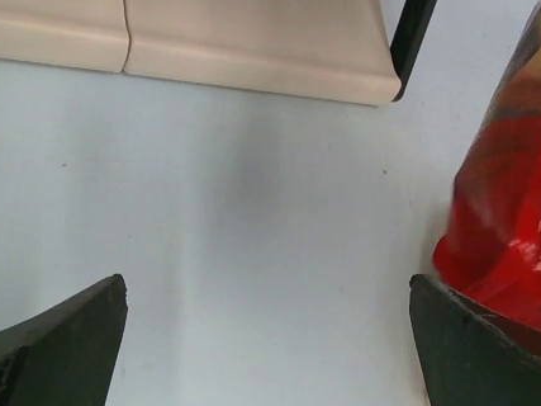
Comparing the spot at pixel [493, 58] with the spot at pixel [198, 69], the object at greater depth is the spot at pixel [493, 58].
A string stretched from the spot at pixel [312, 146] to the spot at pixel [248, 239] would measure 9.7 centimeters.
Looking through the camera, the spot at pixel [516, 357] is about 8.5 centimeters away.
